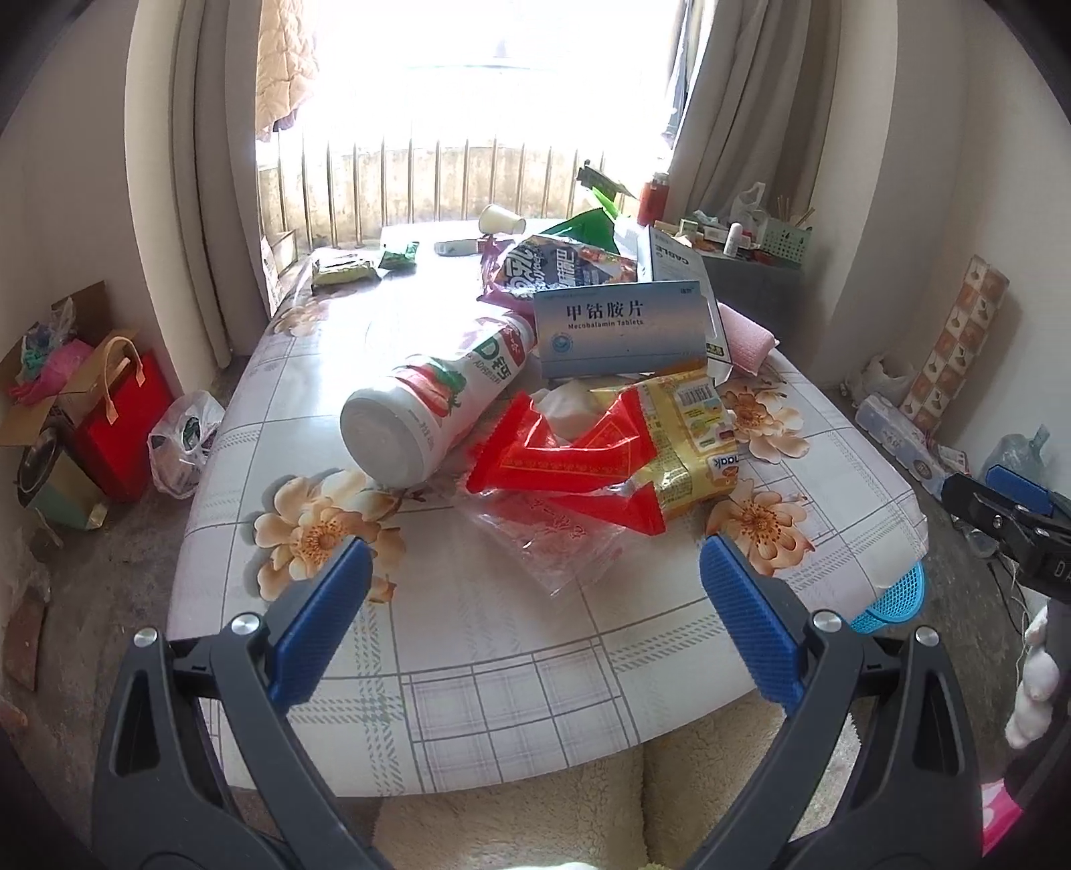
<question>farther from camera: the flowered table near (x=509, y=643) or the yellow snack bag near (x=690, y=436)?</question>
<answer>the yellow snack bag</answer>
<question>farther from camera: the blue tablet box near (x=623, y=328) or the purple snack bag near (x=556, y=265)?</question>
<answer>the purple snack bag</answer>
<question>How wide is the blue tablet box near (x=623, y=328), for grasping purposes?</question>
<answer>7.0 cm</answer>
